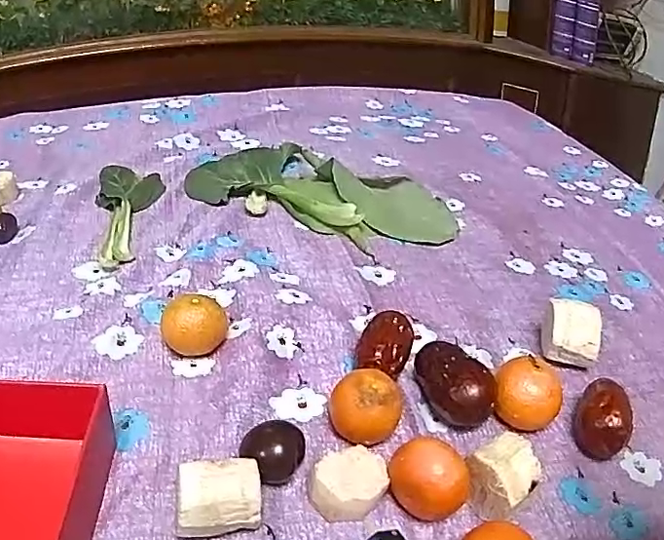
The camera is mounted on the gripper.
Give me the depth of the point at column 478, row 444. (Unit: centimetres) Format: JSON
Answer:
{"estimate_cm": 26.8}
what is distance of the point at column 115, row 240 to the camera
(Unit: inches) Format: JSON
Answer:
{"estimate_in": 15.3}
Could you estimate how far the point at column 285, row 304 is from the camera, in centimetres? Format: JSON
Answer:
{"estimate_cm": 33.1}
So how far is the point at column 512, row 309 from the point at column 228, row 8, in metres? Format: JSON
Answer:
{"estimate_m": 1.183}
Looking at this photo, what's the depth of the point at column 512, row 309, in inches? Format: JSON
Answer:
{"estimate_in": 14.7}
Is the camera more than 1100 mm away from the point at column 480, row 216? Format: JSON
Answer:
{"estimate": false}
